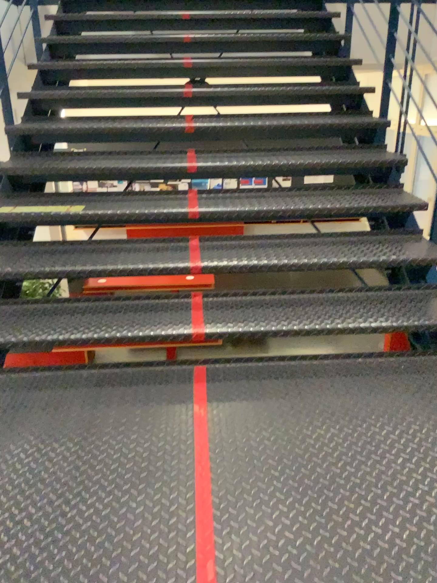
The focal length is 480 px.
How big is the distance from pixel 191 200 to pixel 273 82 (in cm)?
126

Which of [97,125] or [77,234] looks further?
[97,125]

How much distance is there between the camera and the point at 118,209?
2400mm

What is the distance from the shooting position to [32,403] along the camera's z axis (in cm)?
174

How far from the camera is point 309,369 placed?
6.34 ft

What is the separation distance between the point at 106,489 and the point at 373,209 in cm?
179

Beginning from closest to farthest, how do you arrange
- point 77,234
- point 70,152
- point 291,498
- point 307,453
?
point 291,498 → point 307,453 → point 77,234 → point 70,152

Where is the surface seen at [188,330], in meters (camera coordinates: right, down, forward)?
(-0.11, 0.18, 1.90)

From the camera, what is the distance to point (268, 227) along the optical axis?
236 centimetres

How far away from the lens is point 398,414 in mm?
1646

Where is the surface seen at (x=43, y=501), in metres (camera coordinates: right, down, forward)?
(-0.47, 0.59, 1.32)

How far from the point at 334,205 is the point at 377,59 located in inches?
51.7

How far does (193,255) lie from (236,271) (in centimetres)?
21

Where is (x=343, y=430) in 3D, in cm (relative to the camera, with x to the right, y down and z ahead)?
(41, 47, 158)

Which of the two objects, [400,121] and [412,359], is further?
[400,121]

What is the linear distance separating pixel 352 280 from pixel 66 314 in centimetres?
130

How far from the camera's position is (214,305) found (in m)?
2.05

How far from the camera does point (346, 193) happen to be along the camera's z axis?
2434mm

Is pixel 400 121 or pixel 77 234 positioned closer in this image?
pixel 77 234

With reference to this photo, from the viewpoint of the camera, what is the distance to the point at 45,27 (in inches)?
136

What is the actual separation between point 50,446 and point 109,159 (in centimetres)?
167

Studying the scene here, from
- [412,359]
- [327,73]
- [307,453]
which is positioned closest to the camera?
[307,453]

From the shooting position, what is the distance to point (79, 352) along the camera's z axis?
1.94 metres
